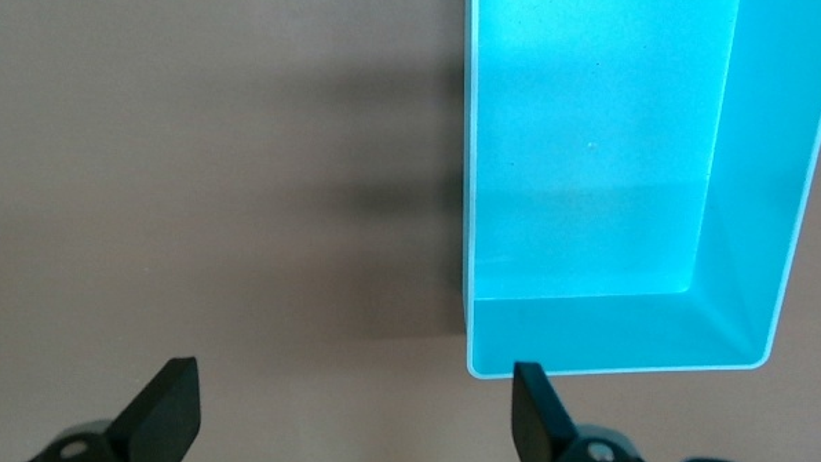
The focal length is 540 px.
Q: distance camera the blue box at (648, 75)
A: Roughly 44.4 cm
Q: Shift needed to aim at the blue box at (648, 75), excluding any forward motion?
A: 22.5 cm right; 11.5 cm up
